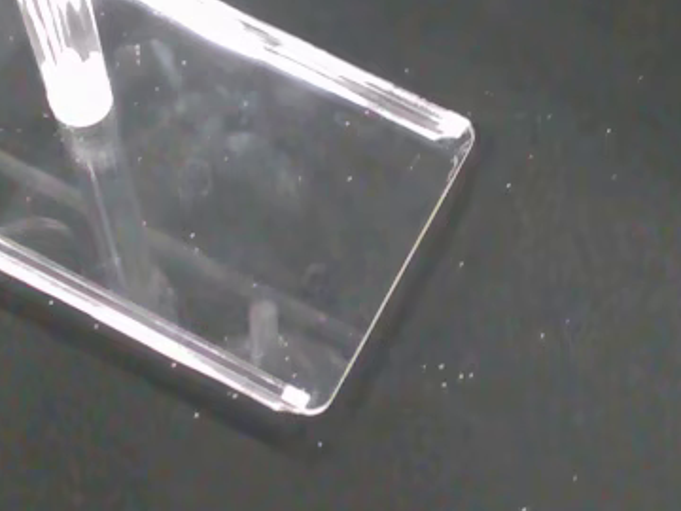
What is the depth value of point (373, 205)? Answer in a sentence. Its depth is about 0.313 m.
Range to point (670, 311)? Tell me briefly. Roughly 0.307 m.
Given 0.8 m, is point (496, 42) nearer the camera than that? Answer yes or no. yes
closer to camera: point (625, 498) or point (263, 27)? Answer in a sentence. That would be point (625, 498).
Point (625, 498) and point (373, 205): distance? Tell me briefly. Close to 0.100 m.
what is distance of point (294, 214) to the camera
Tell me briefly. 0.311 m.
